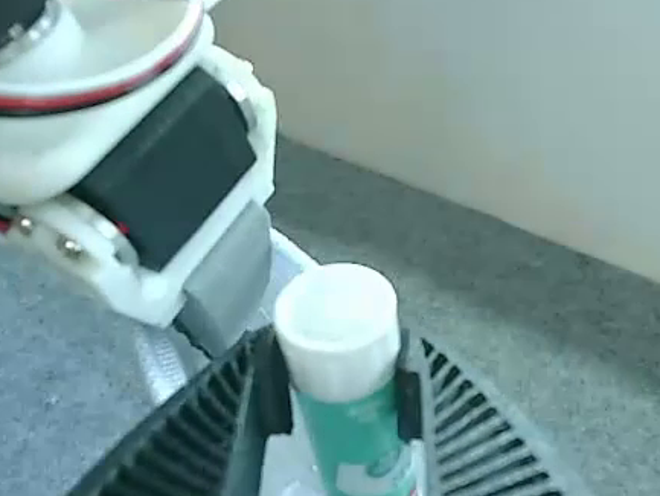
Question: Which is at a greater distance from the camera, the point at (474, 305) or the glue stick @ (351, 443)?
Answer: The point at (474, 305) is deeper.

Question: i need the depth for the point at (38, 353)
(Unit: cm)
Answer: Estimated at 42 centimeters.

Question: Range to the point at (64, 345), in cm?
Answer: Depth: 42 centimeters.

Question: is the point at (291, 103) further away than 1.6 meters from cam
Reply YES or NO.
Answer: NO.

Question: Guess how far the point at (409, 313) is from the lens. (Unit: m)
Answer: About 0.44 meters from the camera.

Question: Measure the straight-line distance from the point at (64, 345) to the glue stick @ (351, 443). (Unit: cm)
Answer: My estimate is 34 centimeters.

